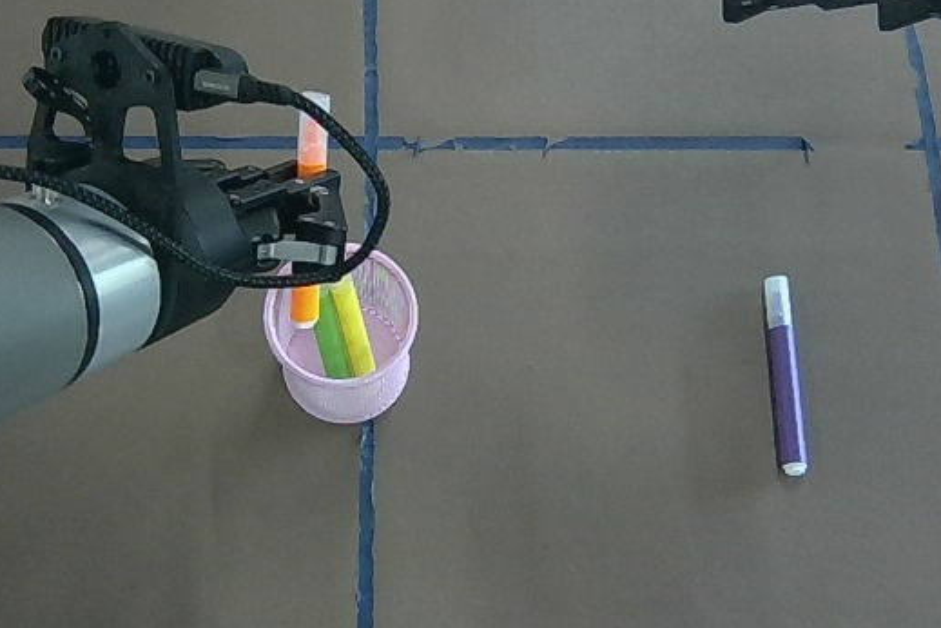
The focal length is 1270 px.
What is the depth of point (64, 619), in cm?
78.5
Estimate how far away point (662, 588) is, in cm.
79.0
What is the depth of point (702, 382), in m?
0.837
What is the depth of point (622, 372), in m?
0.841
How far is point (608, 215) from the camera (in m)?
0.884
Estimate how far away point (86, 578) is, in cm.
79.3
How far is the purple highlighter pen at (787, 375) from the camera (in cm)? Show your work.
Edge pixels: (778, 274), (796, 476)
Physical size ≈ 13.6 cm
Apparent size = √((796 − 778)² + (476 − 274)²) = 203 px
Distance from the camera = focal length × physical size ÷ apparent size = 1270 × 13.6 ÷ 203 = 85.1 cm
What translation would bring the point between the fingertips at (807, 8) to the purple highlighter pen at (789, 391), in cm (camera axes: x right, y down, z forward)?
4.5, 21.0, 17.5
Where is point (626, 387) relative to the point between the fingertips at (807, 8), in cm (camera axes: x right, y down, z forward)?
-6.0, 20.8, 18.5
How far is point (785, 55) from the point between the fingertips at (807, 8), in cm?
28.6
